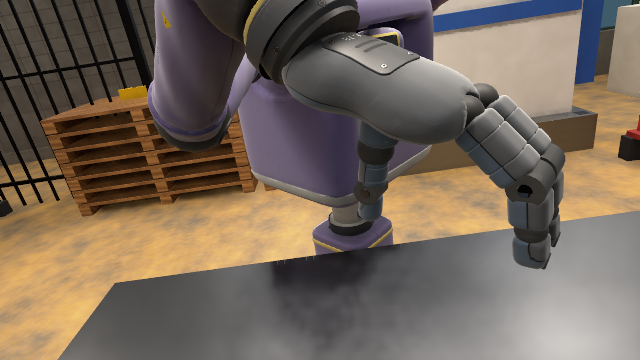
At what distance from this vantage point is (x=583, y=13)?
3.19 m

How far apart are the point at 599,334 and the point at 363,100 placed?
0.59 metres

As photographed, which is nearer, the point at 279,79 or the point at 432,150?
the point at 279,79

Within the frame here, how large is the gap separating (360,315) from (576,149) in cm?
331.1

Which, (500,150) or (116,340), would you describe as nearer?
(500,150)

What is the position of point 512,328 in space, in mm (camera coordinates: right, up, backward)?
(292, -225, -577)

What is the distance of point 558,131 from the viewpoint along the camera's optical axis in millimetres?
3117

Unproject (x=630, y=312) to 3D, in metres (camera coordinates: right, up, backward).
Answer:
(0.467, -0.199, -0.572)

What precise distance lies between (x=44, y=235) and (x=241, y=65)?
3507mm

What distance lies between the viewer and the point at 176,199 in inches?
138.41

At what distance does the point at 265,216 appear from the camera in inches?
115.32

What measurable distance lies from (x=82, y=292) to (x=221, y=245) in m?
0.87

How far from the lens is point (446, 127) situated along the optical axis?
160 millimetres

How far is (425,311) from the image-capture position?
0.64 m

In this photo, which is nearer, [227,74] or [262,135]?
[227,74]

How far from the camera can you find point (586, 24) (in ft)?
10.59

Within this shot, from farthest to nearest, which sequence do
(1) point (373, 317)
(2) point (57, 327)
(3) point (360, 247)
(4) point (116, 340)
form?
1. (2) point (57, 327)
2. (3) point (360, 247)
3. (4) point (116, 340)
4. (1) point (373, 317)

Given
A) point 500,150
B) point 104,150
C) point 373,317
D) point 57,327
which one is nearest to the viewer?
point 500,150

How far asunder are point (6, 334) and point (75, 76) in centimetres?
431.7

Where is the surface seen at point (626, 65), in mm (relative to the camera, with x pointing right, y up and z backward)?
(3494, 1305, -4336)

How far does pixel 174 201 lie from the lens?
11.378 ft

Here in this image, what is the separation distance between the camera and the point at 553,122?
3087 millimetres

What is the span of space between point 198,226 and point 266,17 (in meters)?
2.94
